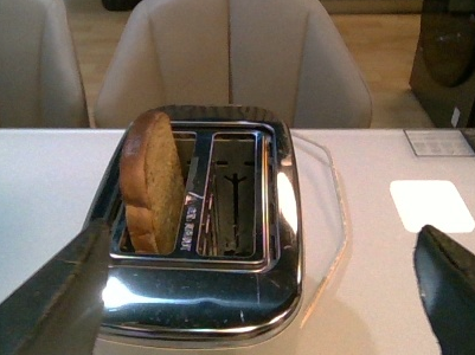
**Question:** Lateral offset, tool tip to the bread @ (153,181)? Give it in cm.
**Answer:** Left: 5.8 cm.

**Question:** Is moving up or moving down in the wrist cam view what aims the gripper at the toaster @ (200,298)?
**Answer:** Down.

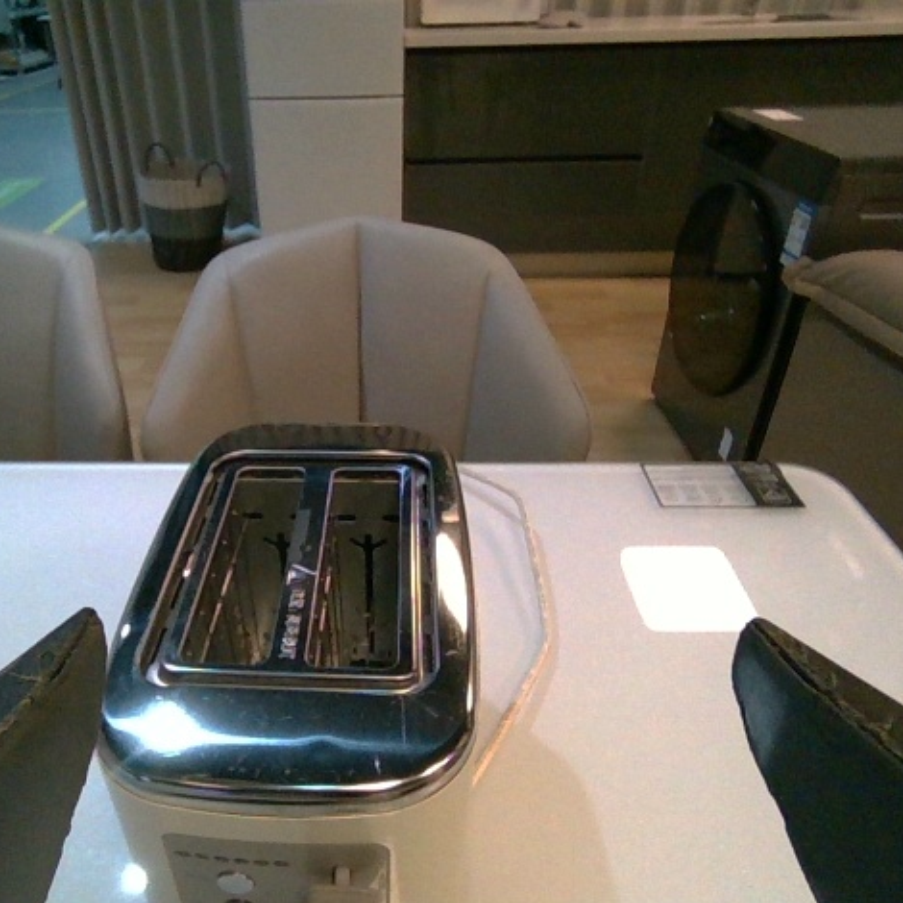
**Question:** Lateral offset, tool tip to the toaster @ (300,663)? Give it in cm.
**Answer:** Left: 3.0 cm.

**Question:** Is moving up or moving down in the wrist cam view what aims the gripper at the toaster @ (300,663)?
**Answer:** Down.

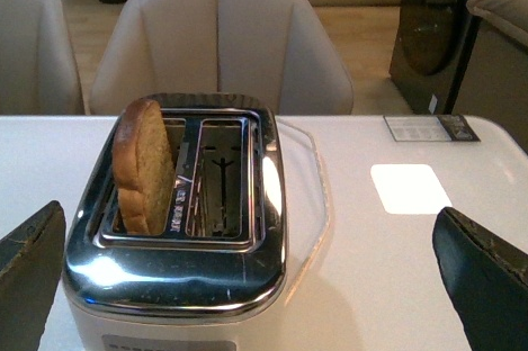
**Question:** Lateral offset, tool tip to the toaster @ (179,250)? Give it in cm.
**Answer:** Left: 2.9 cm.

**Question:** Is moving up or moving down in the wrist cam view what aims the gripper at the toaster @ (179,250)?
**Answer:** Down.

